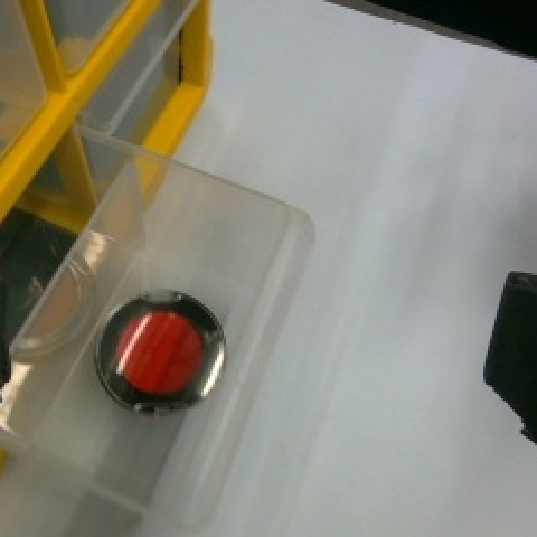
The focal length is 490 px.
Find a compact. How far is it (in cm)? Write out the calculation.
Pixel: (159, 347)
Edges: (97, 352), (224, 352)
Apparent span = 224 - 97 = 127 px
True span ≈ 6.1 cm
Distance = focal length · true span / apparent span = 490 · 6.1 / 127 = 23.5 cm
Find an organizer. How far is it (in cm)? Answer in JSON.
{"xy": [144, 464], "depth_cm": 23.9}
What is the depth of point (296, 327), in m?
0.273
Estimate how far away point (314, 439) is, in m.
0.246
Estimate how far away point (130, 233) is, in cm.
23.7
